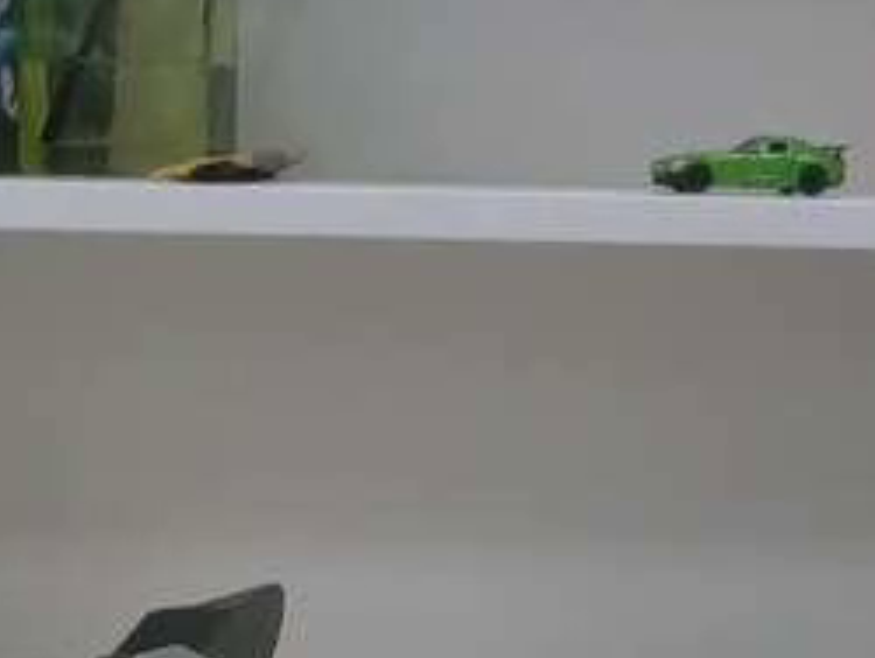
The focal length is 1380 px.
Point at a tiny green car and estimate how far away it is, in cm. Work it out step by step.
Pixel: (768, 162)
Opposite edges: (652, 166), (845, 166)
Span in pixels = 845 - 652 = 193 px
Actual span: about 8.2 cm
Distance from the camera = focal length * actual span / span in pixels = 1380 * 8.2 / 193 = 58.6 cm
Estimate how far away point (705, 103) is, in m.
0.75
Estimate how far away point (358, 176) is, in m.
0.75
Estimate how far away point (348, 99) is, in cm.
74.8
